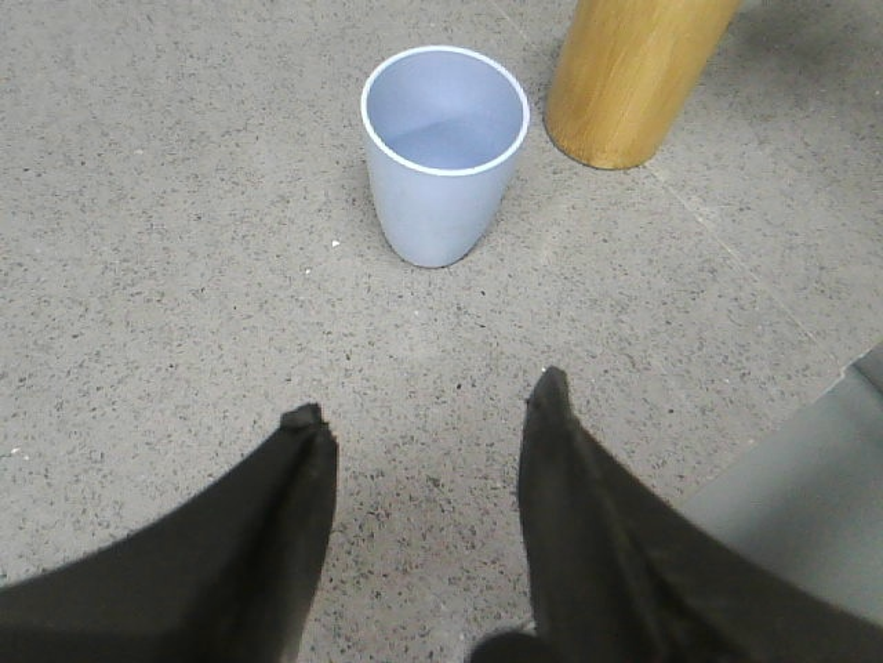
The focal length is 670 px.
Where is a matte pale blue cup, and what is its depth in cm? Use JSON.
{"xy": [446, 113], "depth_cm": 36.3}
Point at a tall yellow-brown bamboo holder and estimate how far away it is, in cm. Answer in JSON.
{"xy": [632, 58], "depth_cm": 36.9}
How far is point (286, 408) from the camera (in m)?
0.351
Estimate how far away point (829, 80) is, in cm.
50.0
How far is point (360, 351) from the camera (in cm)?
36.9
